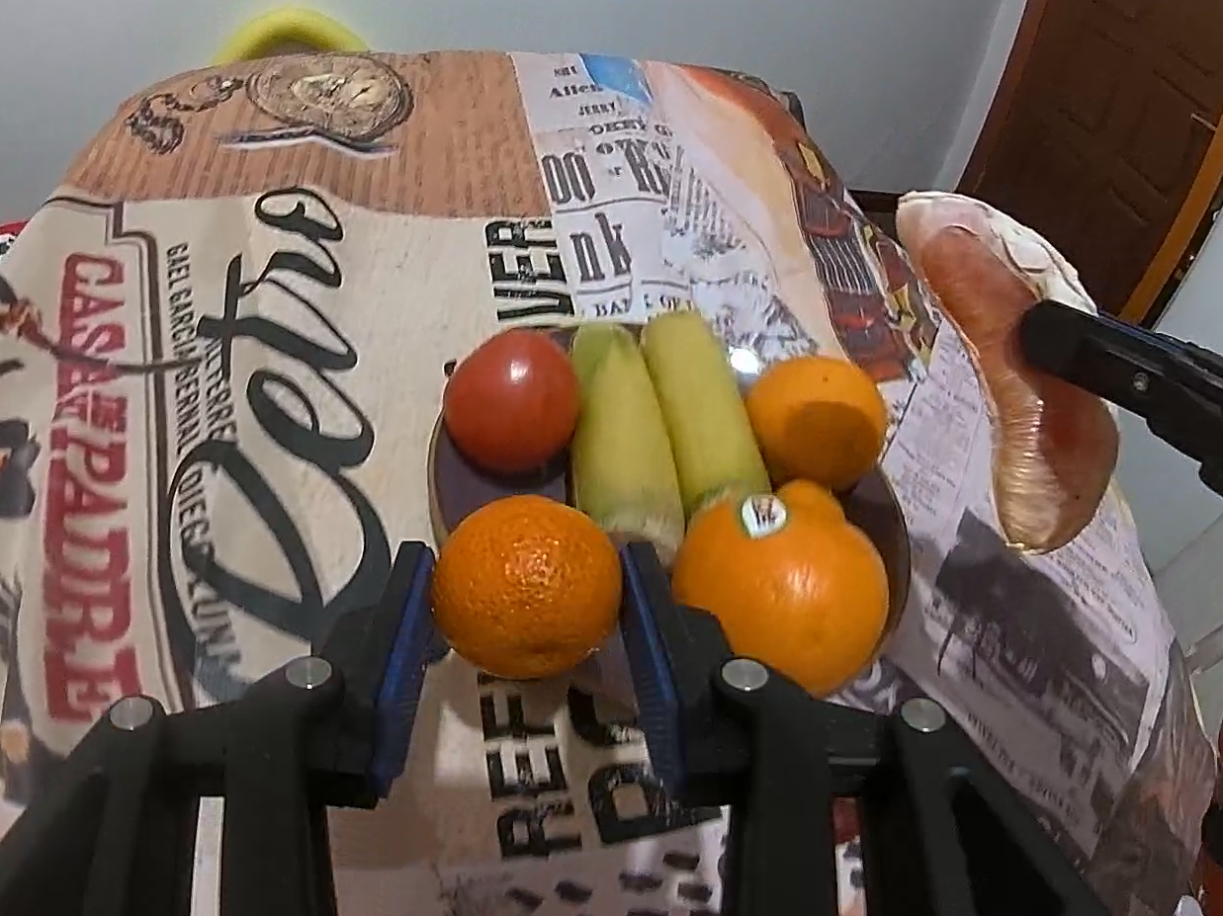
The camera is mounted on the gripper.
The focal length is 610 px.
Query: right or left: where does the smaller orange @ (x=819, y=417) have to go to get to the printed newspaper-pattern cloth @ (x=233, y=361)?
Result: Left
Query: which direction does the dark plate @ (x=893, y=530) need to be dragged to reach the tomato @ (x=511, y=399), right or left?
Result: Left
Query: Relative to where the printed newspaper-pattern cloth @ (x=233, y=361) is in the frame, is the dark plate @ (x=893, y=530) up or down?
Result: Down
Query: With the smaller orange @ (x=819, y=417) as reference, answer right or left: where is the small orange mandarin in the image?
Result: Left
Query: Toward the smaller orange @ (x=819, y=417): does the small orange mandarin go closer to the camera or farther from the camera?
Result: Farther
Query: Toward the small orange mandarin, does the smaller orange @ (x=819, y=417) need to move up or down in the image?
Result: Down
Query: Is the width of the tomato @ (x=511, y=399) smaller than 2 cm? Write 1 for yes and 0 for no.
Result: 0
